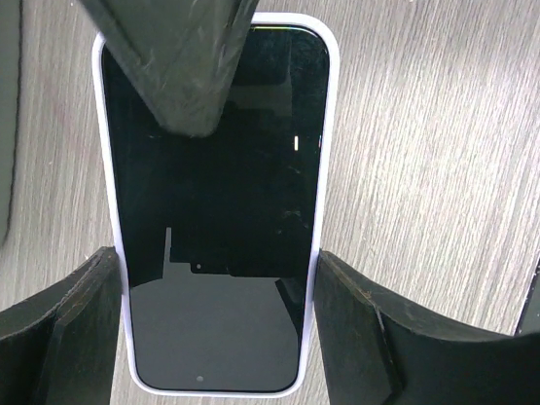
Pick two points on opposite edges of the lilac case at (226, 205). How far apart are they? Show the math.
Physical size ≈ 7.4 cm
Opposite edges: (109, 205), (323, 205)
Size in the image = 323 - 109 = 214 px
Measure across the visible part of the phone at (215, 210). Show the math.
Physical size ≈ 7.4 cm
Opposite edges: (112, 223), (324, 198)
Size in the image = sqrt((324 - 112)^2 + (223 - 198)^2) = 213 px
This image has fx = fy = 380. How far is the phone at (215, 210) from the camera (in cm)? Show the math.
Distance = focal length * physical size / size in the image = 380 * 7.4 / 213 = 13.2 cm
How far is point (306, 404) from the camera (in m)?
0.342
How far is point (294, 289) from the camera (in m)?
0.143
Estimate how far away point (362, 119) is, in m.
0.305
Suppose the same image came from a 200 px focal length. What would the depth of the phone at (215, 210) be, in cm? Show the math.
Distance = focal length * physical size / size in the image = 200 * 7.4 / 213 = 6.9 cm
